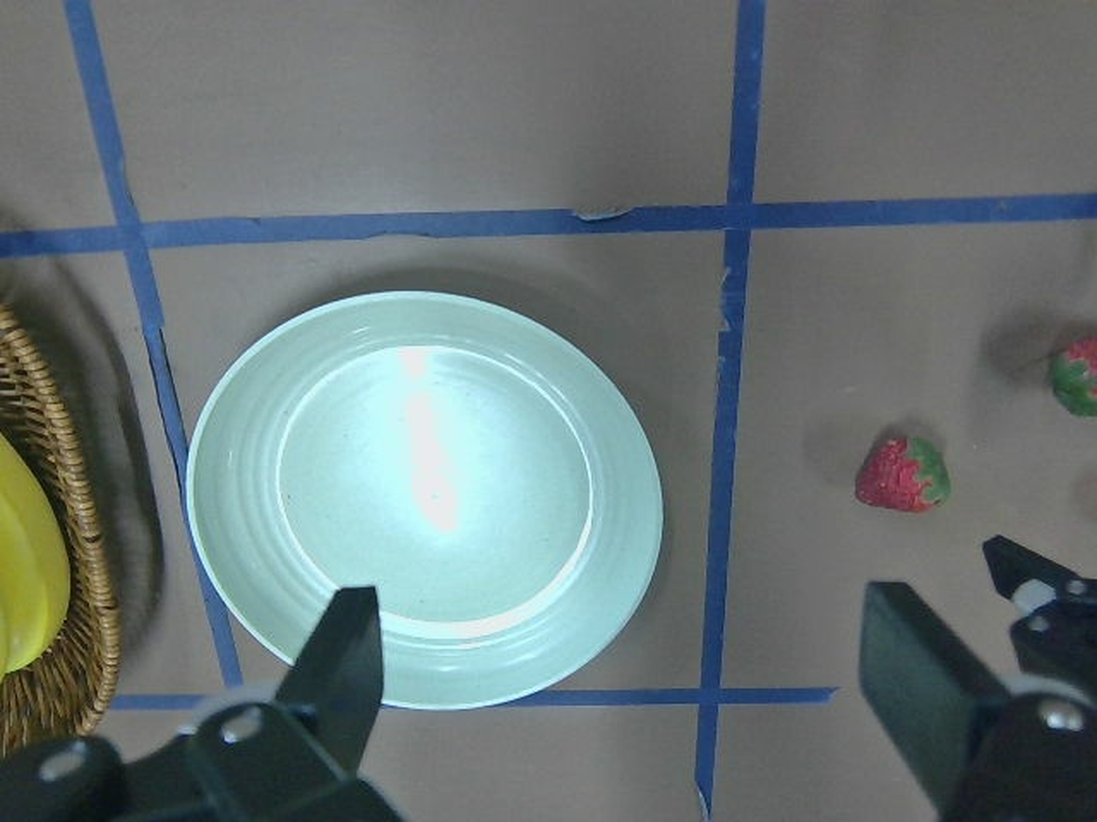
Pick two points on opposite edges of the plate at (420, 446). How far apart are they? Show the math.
Physical size ≈ 19.5 cm
Edge pixels: (205, 404), (646, 590)
Size in the image = √((646 − 205)² + (590 − 404)²) = 479 px
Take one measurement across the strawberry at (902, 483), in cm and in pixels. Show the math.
Physical size ≈ 2.9 cm
Edge pixels: (902, 439), (902, 511)
Size in the image = 511 − 439 = 72 px
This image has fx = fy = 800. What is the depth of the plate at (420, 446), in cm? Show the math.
Distance = focal length × physical size ÷ size in the image = 800 × 19.5 ÷ 479 = 32.6 cm
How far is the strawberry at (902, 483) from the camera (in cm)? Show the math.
Distance = focal length × physical size ÷ size in the image = 800 × 2.9 ÷ 72 = 32.2 cm
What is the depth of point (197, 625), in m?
0.39
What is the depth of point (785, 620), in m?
0.38
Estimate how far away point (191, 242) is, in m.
0.31
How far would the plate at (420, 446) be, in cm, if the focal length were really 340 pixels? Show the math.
Distance = focal length × physical size ÷ size in the image = 340 × 19.5 ÷ 479 = 13.8 cm
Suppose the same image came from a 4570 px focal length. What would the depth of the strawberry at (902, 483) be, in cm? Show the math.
Distance = focal length × physical size ÷ size in the image = 4570 × 2.9 ÷ 72 = 184.1 cm
